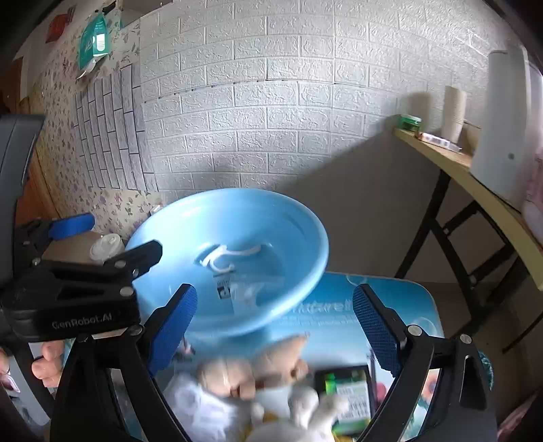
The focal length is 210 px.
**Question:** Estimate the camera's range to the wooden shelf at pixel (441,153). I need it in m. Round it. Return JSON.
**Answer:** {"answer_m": 0.27}

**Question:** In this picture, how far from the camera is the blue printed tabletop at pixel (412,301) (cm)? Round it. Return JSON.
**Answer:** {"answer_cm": 25}

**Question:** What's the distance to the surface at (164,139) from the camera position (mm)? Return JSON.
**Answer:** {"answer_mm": 650}

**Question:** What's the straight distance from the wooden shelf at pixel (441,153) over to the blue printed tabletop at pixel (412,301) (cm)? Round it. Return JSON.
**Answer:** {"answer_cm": 27}

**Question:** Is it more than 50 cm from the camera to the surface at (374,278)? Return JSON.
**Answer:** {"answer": false}

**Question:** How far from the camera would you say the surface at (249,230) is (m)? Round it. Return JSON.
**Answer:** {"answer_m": 0.35}

